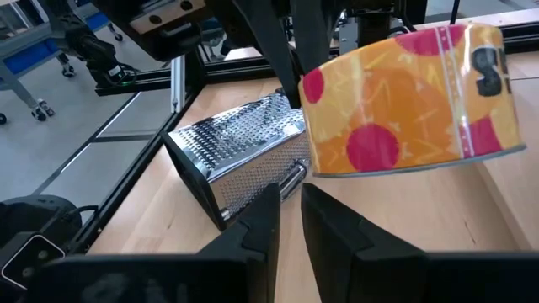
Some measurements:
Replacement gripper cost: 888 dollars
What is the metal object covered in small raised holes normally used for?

It is normally used for grating or shredding foods such as cheese and vegetables.

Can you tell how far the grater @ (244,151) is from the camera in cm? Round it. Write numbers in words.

Twenty-nine centimetres.

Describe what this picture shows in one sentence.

A wrist or gripper camera looks past black gripper fingers at a metal grater lying on a light wooden surface, with an orange and yellow can with pink dots at the upper right.

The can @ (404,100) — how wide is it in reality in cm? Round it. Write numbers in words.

Three centimetres.

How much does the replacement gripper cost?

The replacement gripper costs 888 dollars.

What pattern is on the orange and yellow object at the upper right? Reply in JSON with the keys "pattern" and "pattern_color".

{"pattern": "dots", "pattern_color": "pink"}

